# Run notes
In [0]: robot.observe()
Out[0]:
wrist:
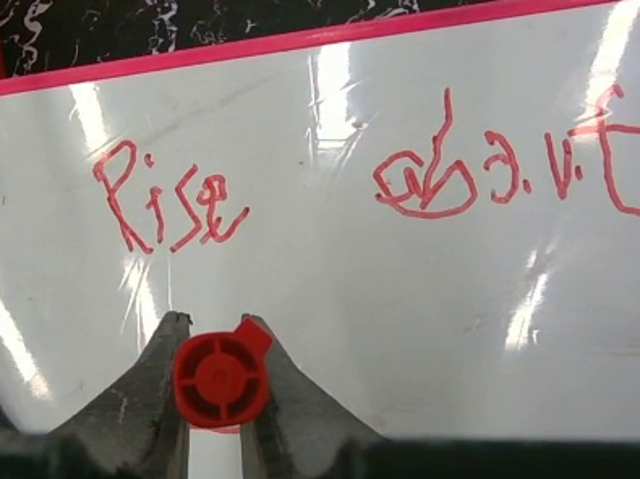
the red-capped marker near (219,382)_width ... 1.4cm.
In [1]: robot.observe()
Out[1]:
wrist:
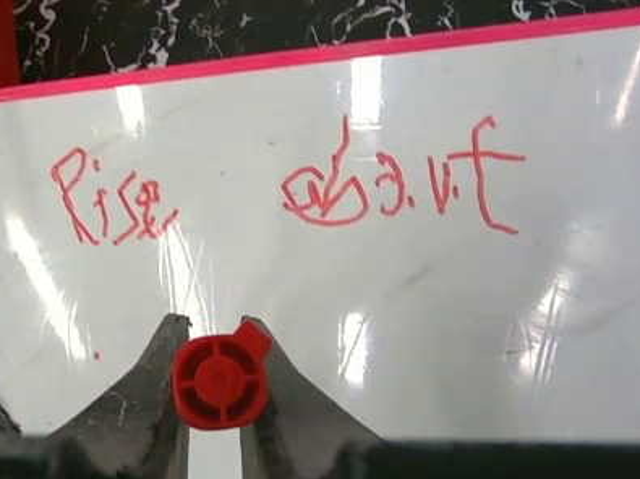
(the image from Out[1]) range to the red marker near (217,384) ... 9.8cm.
